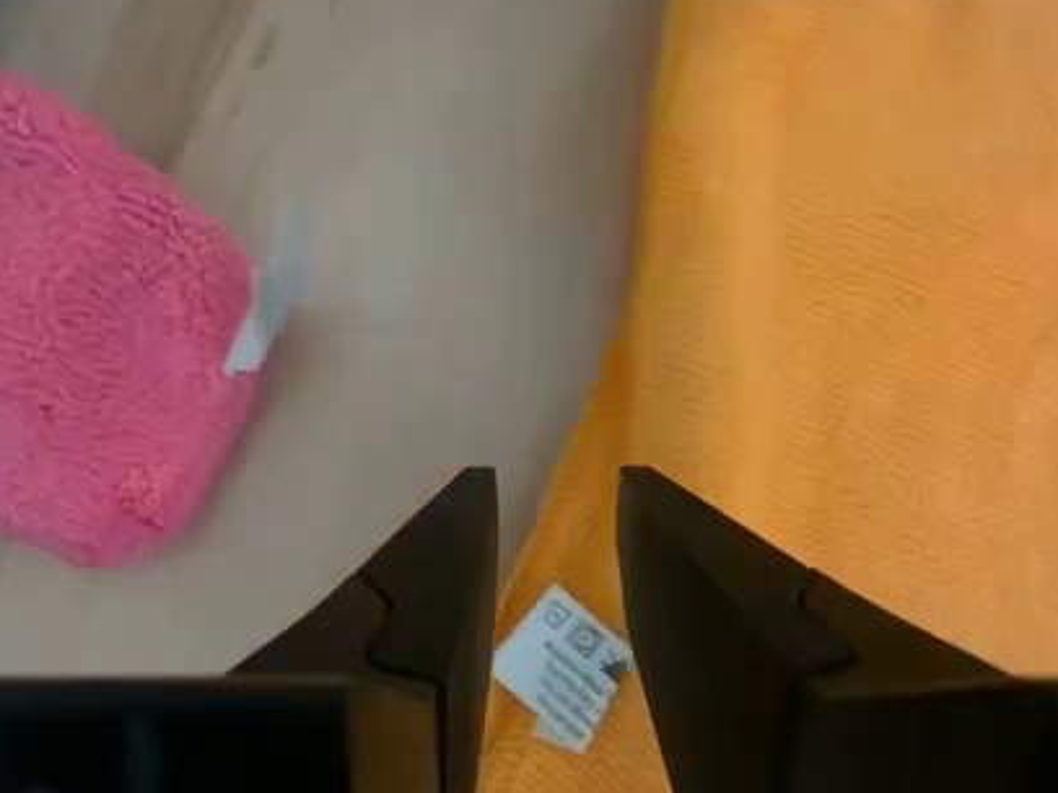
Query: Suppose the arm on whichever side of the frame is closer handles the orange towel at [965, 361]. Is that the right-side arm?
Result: Yes.
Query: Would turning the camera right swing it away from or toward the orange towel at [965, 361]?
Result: Toward.
